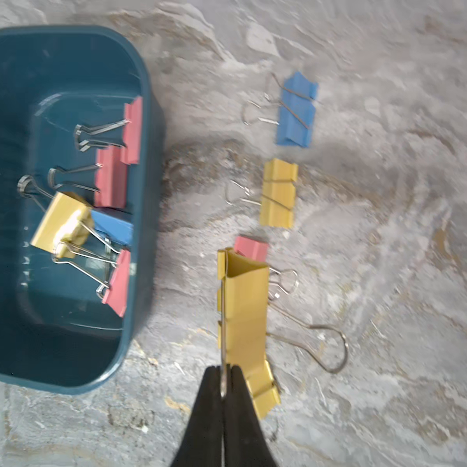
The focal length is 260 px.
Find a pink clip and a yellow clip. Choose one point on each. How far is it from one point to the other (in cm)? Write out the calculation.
Pink clip: at (116, 294), depth ≈ 23.1 cm
Yellow clip: at (67, 213), depth ≈ 22.5 cm
Offset across the image ≈ 7.8 cm
Depth offset = 23.1 - 22.5 = 0.6 cm
Total distance = √(offset across the image² + depth offset²) = √(7.8² + 0.6²) = 7.8 cm
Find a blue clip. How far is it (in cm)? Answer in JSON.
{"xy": [298, 90], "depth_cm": 21.3}
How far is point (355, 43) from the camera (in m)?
0.22
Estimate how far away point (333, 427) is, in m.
0.22
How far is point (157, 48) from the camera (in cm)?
24.7
